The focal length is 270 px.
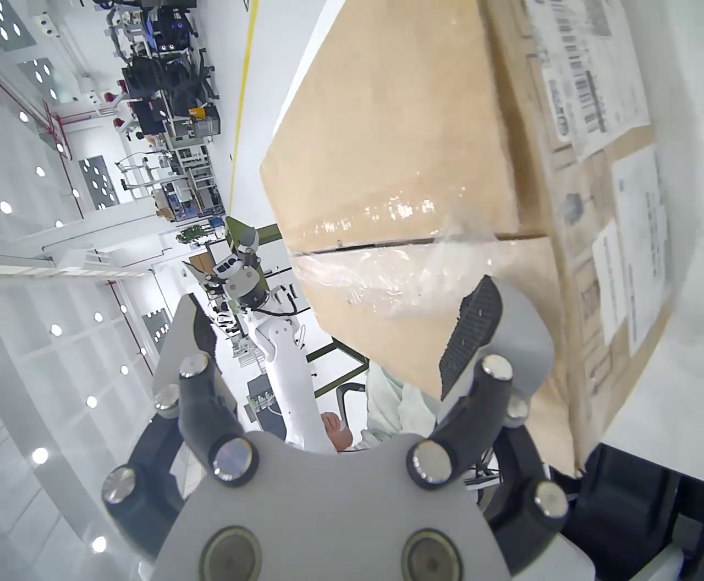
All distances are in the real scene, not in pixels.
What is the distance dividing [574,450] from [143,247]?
765.7cm

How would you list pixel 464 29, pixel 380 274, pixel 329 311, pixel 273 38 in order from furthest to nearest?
pixel 273 38 → pixel 329 311 → pixel 380 274 → pixel 464 29

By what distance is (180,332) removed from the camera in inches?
3.78

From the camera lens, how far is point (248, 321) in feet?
1.729

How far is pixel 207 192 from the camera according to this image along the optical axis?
567.8 cm

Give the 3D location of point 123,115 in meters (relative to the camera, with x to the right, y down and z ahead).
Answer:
(-3.973, -2.995, 4.453)

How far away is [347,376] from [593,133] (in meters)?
1.024

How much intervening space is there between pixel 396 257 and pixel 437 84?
9.1cm

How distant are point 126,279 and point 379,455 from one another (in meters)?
8.226

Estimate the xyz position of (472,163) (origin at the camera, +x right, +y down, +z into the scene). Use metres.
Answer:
(0.049, -0.043, 0.095)

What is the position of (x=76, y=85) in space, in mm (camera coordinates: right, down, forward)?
(-5294, -3897, 4636)

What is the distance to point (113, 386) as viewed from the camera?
498.2 centimetres

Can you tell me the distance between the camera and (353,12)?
111mm

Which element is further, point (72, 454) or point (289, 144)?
point (72, 454)

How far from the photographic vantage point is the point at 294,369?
0.553 m

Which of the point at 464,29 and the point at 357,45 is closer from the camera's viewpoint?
the point at 464,29

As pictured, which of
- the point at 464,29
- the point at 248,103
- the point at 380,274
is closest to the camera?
the point at 464,29

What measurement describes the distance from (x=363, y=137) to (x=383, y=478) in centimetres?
14.7

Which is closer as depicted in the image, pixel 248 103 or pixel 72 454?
pixel 248 103

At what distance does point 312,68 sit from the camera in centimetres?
15.4

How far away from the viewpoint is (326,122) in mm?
161

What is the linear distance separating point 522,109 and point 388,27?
0.217 ft

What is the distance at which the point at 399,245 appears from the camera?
0.158 meters
